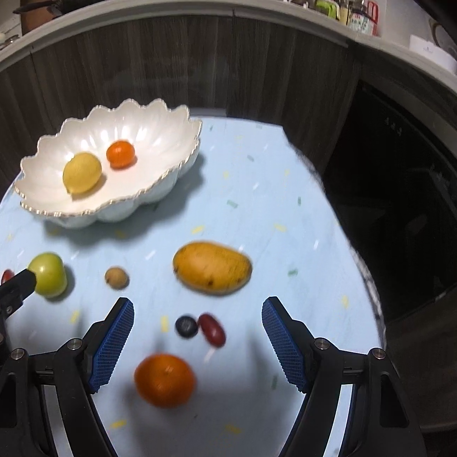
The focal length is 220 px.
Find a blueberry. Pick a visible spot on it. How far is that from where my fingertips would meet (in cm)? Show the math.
Where the fingertips would meet: pixel (199, 301), depth ~ 12.9 cm
Blueberry: pixel (187, 327), depth ~ 17.9 cm
Forward = object depth - fingertip depth = 17.9 - 12.9 = 5.0 cm
Right of the fingertips ~ -1.0 cm
Down from the fingertips ~ 3.8 cm
Distance = sqrt(forward**2 + right**2 + down**2) = sqrt(5.0**2 + (-1.0)**2 + 3.8**2) = 6.4 cm
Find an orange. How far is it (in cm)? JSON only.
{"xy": [166, 381], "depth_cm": 13.0}
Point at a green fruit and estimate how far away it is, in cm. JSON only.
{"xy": [46, 265], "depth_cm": 17.7}
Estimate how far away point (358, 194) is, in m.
0.534
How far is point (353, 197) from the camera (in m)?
0.559
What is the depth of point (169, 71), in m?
0.460
